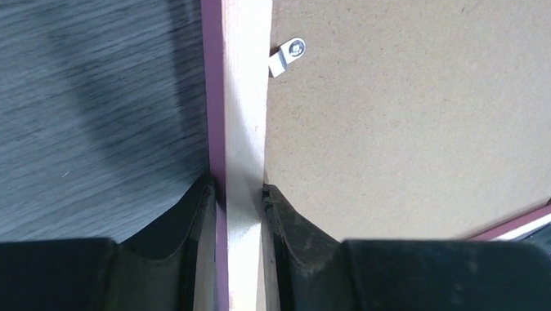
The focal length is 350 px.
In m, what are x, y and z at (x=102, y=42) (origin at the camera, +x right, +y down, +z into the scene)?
(-0.051, -0.034, 0.100)

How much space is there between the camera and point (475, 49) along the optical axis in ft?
0.588

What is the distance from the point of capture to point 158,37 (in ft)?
0.350

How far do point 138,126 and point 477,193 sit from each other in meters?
0.246

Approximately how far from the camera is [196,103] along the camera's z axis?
12.6cm

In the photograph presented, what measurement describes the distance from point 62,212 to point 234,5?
0.319 ft

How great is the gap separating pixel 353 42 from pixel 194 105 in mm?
68

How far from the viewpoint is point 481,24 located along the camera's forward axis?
17.1 cm

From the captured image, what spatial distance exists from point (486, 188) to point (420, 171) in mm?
88

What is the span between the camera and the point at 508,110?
22.6 centimetres

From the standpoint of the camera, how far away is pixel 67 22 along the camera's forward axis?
0.304 feet

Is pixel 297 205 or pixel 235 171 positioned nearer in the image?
pixel 235 171

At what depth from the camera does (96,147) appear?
0.386 feet

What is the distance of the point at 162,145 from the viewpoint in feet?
0.426

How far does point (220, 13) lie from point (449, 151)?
0.171 m

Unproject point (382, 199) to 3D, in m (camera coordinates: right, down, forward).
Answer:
(0.063, 0.026, 0.215)

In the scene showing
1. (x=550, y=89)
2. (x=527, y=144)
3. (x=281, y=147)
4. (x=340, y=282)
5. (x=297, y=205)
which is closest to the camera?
(x=340, y=282)

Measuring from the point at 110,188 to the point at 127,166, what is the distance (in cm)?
1.2

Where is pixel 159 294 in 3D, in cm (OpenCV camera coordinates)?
(-1.6, 1.9, 4.9)

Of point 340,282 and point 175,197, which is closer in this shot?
point 340,282

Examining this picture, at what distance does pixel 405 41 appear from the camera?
0.155m

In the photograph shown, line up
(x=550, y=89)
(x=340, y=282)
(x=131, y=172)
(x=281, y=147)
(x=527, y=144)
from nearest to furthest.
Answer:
(x=340, y=282)
(x=131, y=172)
(x=281, y=147)
(x=550, y=89)
(x=527, y=144)

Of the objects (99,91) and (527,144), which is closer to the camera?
(99,91)
